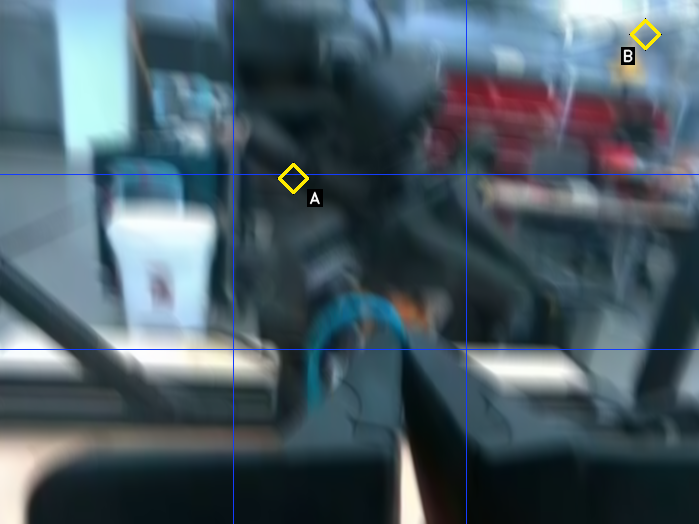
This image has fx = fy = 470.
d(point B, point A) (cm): 454.2
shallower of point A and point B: point A
